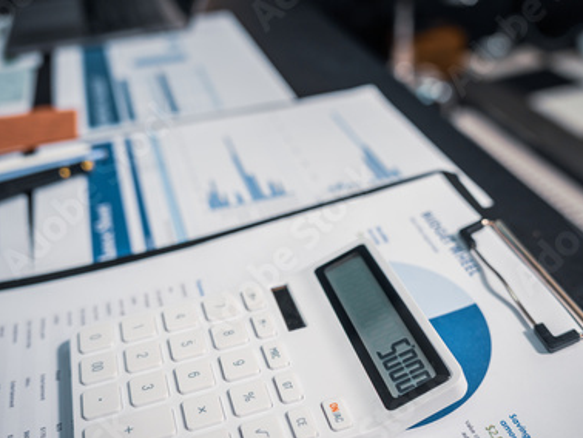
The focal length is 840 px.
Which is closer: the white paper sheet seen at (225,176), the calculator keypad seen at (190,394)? The calculator keypad is nearer the lens.
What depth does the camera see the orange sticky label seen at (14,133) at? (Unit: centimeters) The depth is 63.0cm.
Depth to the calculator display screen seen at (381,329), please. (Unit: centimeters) Somewhere near 42.1cm.
